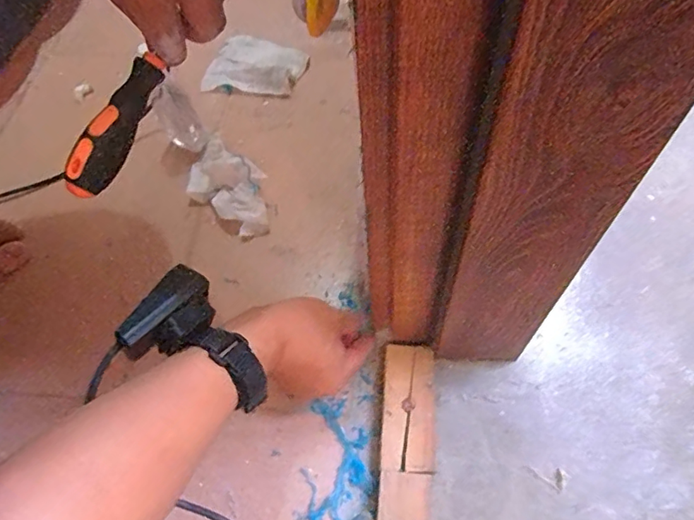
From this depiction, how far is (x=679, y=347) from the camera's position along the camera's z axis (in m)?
0.468

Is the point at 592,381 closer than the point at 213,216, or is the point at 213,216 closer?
the point at 592,381

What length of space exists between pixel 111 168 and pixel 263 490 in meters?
0.287

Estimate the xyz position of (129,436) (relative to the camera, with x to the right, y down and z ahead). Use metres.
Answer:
(-0.118, 0.096, 0.273)

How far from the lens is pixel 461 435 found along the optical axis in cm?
44.0

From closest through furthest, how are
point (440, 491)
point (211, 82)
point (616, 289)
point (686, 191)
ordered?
point (440, 491) < point (616, 289) < point (686, 191) < point (211, 82)

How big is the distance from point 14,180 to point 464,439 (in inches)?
25.11

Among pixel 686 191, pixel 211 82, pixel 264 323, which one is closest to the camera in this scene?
pixel 264 323

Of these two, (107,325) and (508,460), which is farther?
(107,325)

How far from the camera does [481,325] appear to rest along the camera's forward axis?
396mm

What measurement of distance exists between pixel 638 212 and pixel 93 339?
0.601 m

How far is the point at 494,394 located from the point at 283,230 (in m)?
0.291

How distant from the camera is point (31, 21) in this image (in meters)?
0.377

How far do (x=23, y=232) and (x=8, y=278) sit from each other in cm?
5.7

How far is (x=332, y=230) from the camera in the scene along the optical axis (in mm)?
585

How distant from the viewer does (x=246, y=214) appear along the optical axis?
21.55 inches

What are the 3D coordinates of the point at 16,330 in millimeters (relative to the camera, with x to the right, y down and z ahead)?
(-341, 73, 518)

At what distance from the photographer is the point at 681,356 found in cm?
46.3

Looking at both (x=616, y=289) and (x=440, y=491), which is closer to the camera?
(x=440, y=491)

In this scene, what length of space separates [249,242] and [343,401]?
21.3 cm

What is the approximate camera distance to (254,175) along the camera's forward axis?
1.819 ft

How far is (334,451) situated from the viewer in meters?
0.435

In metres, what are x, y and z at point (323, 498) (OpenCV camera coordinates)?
(-0.019, 0.199, 0.415)
